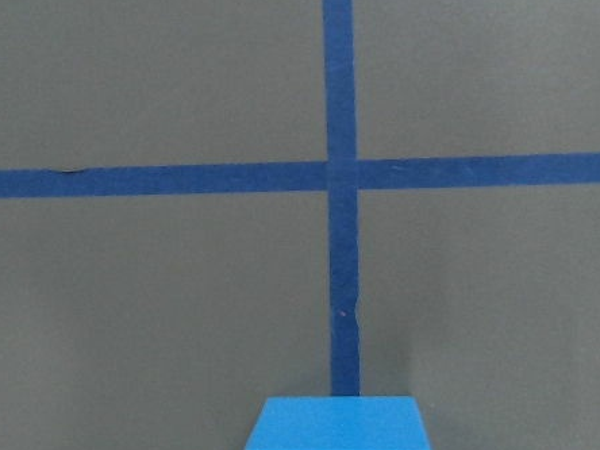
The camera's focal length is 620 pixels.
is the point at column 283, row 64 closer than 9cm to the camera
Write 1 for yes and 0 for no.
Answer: 0
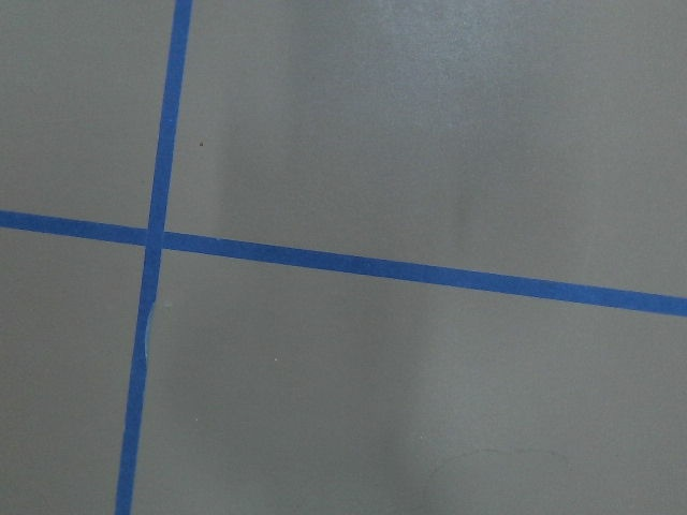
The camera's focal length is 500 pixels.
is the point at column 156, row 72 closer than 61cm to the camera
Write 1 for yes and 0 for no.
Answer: 1
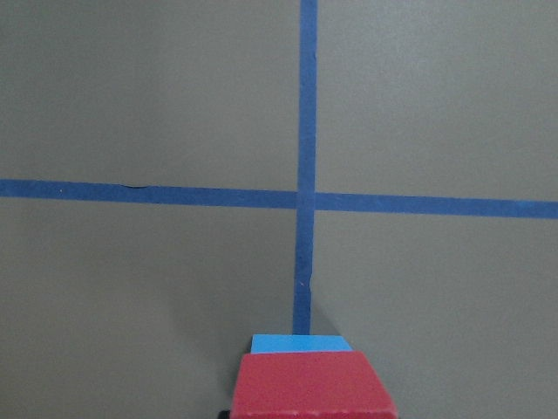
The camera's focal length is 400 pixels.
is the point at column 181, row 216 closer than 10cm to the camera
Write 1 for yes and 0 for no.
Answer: 0
